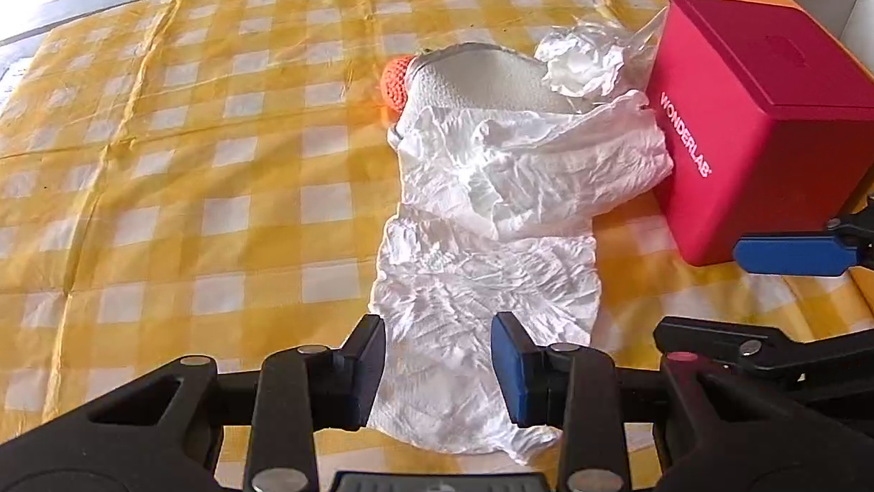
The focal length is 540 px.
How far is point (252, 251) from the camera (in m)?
0.292
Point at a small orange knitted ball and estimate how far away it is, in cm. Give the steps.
Position in the image: (394, 70)
Opposite edges: (390, 107), (398, 57)
Apparent size = √((398 - 390)² + (107 - 57)²) = 51 px
True size ≈ 3.4 cm
Distance from the camera = focal length · true size / apparent size = 540 · 3.4 / 51 = 36.0 cm
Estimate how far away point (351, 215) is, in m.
0.311
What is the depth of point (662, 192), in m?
0.315
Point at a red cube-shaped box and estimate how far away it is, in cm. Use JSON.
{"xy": [774, 125], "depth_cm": 21.0}
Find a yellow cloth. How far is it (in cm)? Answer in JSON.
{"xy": [183, 180], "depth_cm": 32.7}
